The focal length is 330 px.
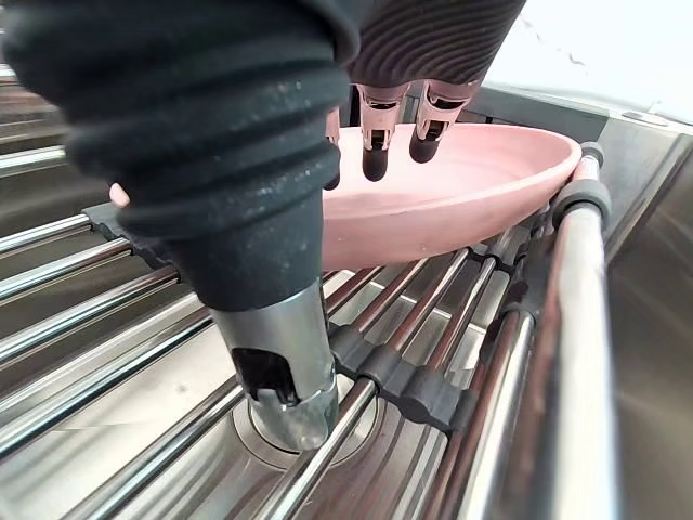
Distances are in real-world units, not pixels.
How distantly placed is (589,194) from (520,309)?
61 millimetres

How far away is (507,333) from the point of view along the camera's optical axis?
0.097 metres

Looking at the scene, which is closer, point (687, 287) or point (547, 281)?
point (547, 281)

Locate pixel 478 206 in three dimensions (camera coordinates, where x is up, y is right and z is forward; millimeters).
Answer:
(22, 45, 106)

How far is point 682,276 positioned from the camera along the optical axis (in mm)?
165

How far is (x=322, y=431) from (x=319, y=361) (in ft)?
0.062

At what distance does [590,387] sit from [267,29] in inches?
2.57

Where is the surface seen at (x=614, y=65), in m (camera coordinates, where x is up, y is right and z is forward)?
(0.201, 0.267, 0.308)

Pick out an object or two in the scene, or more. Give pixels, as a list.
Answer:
- metal drying rack (432, 356)

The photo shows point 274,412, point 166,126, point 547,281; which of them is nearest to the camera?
point 166,126

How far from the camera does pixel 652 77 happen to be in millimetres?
296

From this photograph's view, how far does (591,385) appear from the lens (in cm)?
5.0

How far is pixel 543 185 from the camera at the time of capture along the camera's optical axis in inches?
4.92

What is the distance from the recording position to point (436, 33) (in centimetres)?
7.2

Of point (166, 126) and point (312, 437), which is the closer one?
point (166, 126)

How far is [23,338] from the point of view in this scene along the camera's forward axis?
0.130m

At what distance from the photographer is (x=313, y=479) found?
71 millimetres

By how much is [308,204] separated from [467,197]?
0.067 meters
